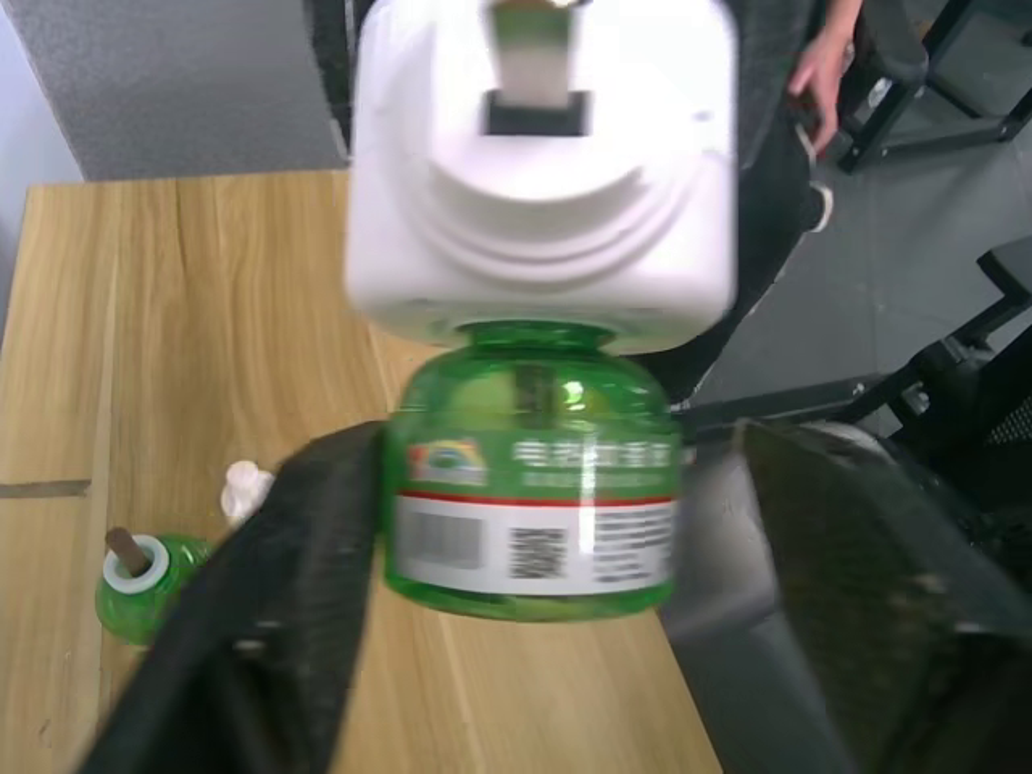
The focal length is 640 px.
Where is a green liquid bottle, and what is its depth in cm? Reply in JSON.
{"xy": [532, 499], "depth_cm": 7.5}
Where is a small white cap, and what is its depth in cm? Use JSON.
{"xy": [242, 484], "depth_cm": 26.2}
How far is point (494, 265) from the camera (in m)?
0.07
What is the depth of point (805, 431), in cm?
8.3
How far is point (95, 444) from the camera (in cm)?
30.4
